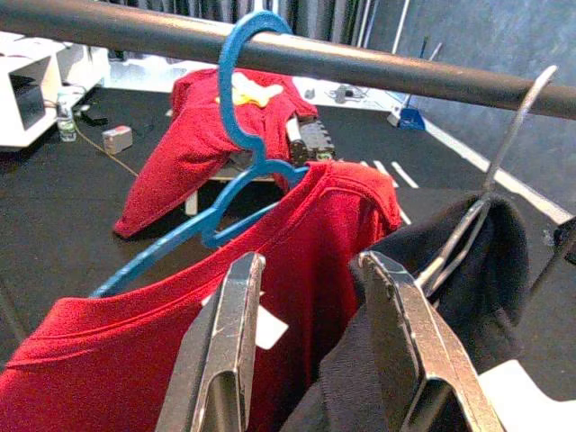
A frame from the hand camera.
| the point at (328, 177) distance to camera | 10 in |
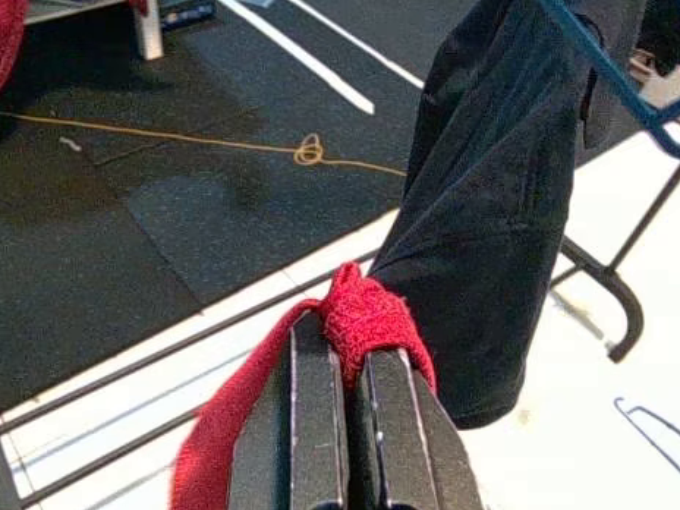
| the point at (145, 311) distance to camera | 40 in |
